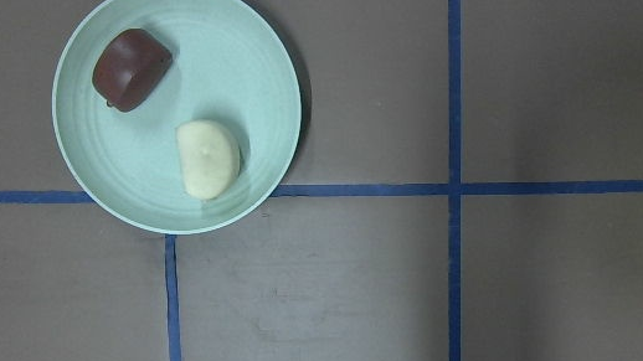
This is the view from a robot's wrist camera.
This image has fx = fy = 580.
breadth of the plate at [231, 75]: 20 cm
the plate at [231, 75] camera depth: 47 cm
